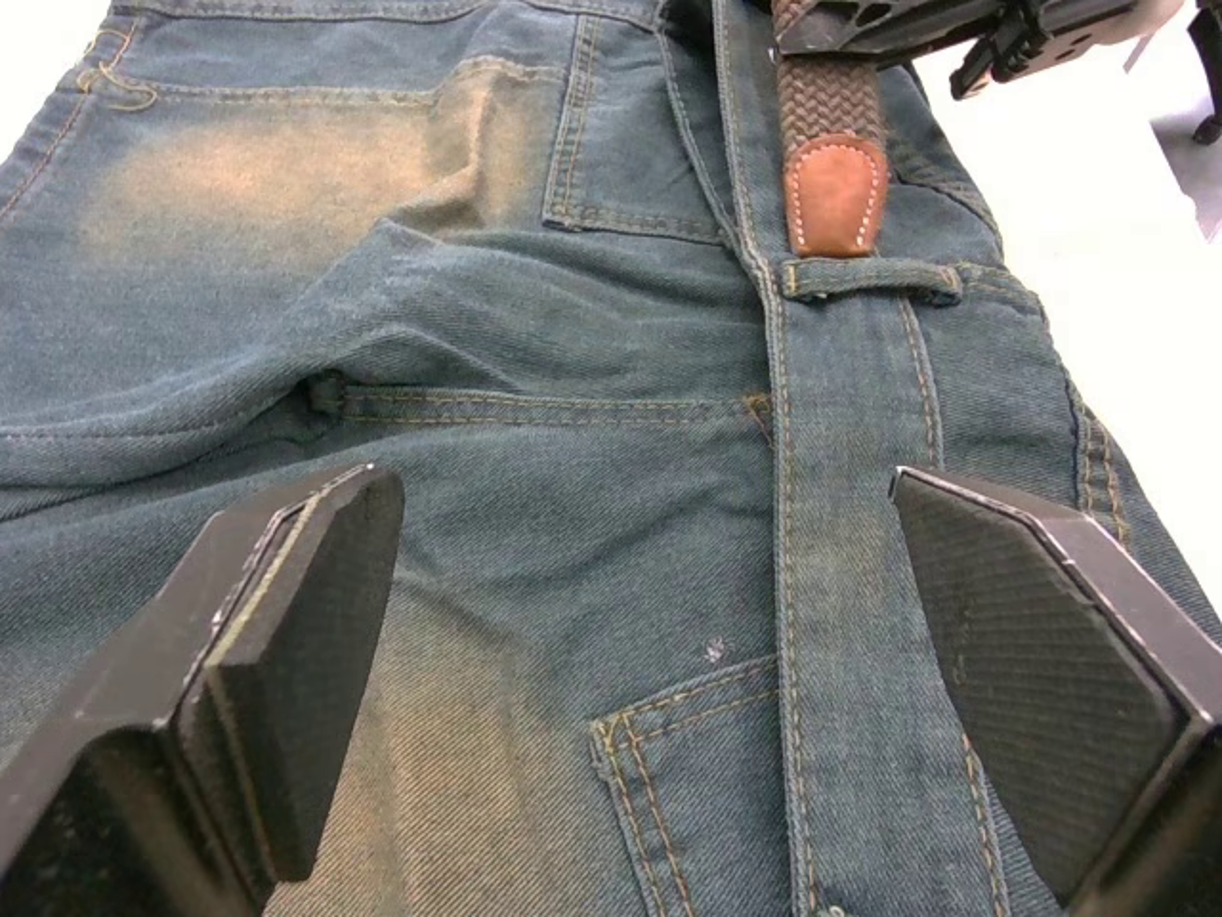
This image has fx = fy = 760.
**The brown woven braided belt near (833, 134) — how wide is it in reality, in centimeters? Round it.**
3cm

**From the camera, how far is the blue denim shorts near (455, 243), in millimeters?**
252mm

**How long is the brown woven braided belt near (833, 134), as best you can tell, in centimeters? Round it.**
6cm

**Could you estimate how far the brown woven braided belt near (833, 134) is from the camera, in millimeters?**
226mm

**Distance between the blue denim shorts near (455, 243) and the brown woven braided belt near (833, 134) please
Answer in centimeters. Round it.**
12cm

